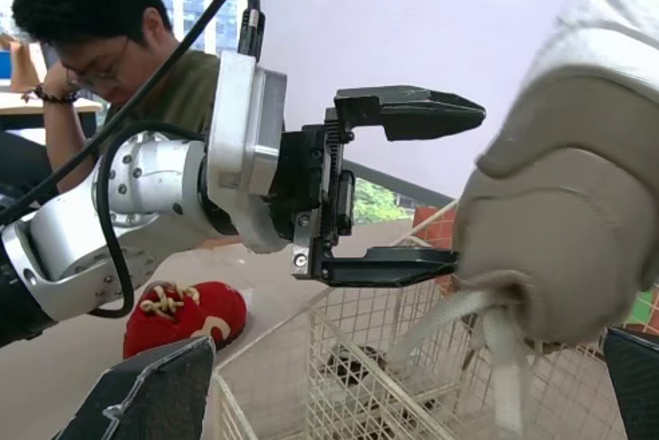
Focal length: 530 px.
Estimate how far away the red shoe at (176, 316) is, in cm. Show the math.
True size ≈ 10.7 cm
Opposite edges: (127, 321), (246, 310)
Apparent size = √((246 - 127)² + (321 - 310)²) = 120 px
Depth = focal length × true size / apparent size = 530 × 10.7 / 120 = 47.3 cm
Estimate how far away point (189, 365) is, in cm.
8.8
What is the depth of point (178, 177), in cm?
26.2
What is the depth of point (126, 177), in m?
0.266
